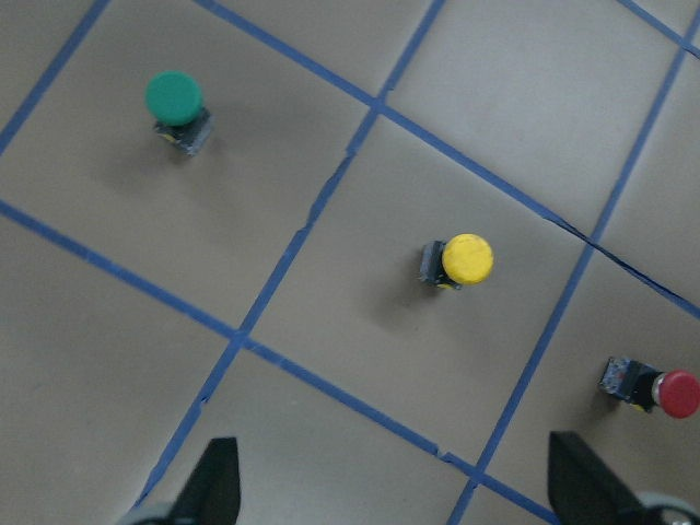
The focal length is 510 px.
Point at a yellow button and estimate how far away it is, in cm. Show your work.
Position in the image: (467, 256)
Edge pixels: (442, 259), (492, 259)
Apparent span = 492 − 442 = 50 px
True span ≈ 3.7 cm
Depth = focal length × true span ÷ apparent span = 510 × 3.7 ÷ 50 = 37.7 cm
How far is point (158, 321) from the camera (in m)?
0.410
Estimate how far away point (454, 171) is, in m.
0.460
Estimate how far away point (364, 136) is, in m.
0.449
